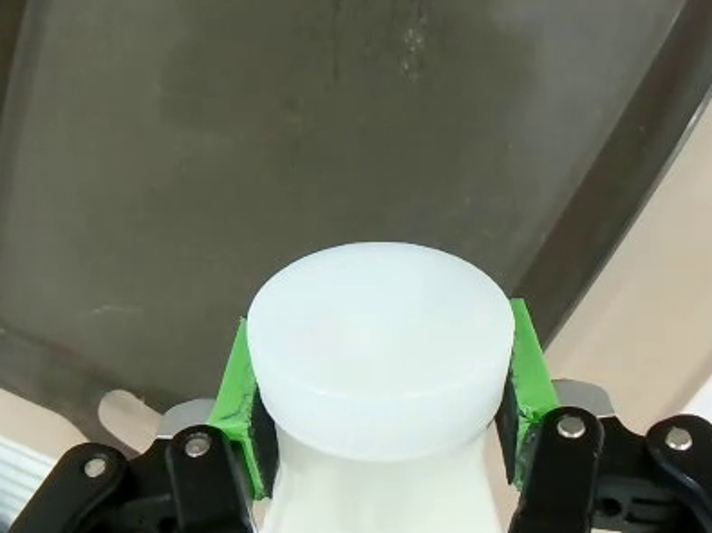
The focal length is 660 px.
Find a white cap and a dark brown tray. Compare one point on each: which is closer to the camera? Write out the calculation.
White cap: pixel (378, 338), depth ≈ 12.0 cm
Dark brown tray: pixel (300, 2), depth ≈ 24.5 cm
Compare the depths: 12.0 < 24.5
Closer: white cap
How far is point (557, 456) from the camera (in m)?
0.094
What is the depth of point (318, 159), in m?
0.275
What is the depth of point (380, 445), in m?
0.109
